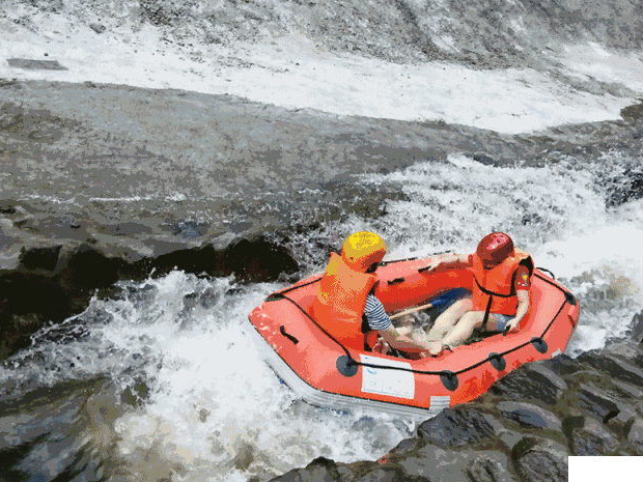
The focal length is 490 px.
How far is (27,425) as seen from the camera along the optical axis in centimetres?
321

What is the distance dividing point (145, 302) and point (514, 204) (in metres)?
4.57

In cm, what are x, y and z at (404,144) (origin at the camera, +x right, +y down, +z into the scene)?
(116, -135, 690)

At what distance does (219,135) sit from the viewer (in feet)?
20.3

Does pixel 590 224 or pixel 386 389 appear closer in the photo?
pixel 386 389

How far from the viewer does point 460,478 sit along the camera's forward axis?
2.54 metres

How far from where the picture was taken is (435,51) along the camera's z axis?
10520 mm

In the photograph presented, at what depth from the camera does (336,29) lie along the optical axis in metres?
10.0

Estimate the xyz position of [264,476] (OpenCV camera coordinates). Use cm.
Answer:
(-36, 151, 317)

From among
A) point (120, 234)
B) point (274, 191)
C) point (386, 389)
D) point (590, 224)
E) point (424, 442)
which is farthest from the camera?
point (590, 224)

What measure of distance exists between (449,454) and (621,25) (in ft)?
48.1

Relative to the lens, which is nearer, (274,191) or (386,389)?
(386,389)

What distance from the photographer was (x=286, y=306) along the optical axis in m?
3.90

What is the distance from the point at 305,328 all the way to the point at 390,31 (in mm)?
8636

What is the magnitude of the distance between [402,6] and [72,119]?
8.03m

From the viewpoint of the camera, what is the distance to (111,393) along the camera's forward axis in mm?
3580

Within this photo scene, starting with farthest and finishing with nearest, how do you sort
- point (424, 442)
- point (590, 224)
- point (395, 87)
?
point (395, 87) → point (590, 224) → point (424, 442)

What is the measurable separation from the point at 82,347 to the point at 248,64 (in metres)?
5.91

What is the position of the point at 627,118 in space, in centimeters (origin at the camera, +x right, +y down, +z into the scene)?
(581, -232, 939)

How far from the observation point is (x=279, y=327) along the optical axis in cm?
375

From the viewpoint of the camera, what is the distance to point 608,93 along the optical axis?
10.6 metres

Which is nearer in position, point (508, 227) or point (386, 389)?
point (386, 389)

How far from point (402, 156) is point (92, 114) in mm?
3924
